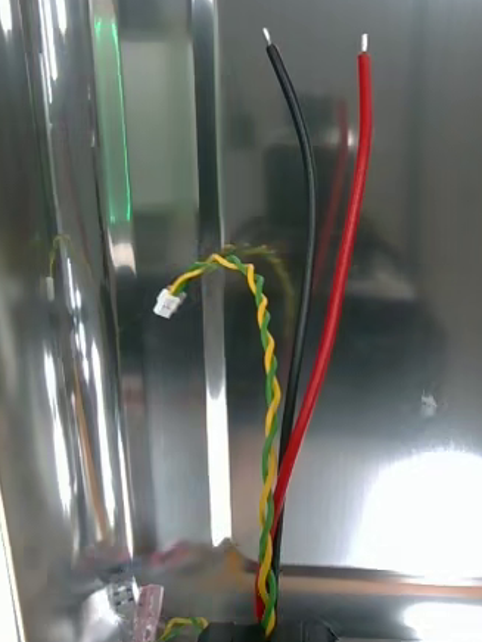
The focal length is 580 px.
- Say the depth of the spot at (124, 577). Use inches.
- Around 6.3 inches.
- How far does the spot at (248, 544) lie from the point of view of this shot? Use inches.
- Around 6.1 inches.
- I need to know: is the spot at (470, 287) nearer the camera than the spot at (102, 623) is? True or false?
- True.
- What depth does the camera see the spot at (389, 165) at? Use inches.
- Around 5.0 inches.
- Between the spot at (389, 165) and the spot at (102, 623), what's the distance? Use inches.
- Around 5.6 inches.
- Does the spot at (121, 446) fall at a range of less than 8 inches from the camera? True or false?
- True.
